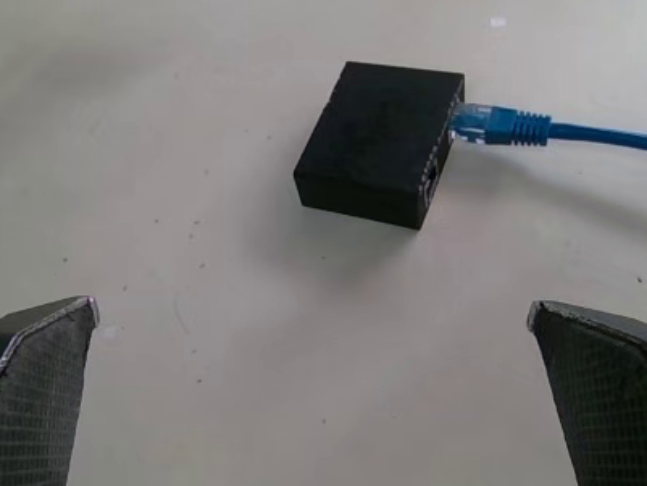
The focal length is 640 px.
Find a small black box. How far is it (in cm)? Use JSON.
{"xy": [373, 160], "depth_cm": 20.8}
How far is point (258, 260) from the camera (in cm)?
22.1
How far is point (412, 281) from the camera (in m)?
0.202
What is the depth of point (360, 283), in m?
0.206
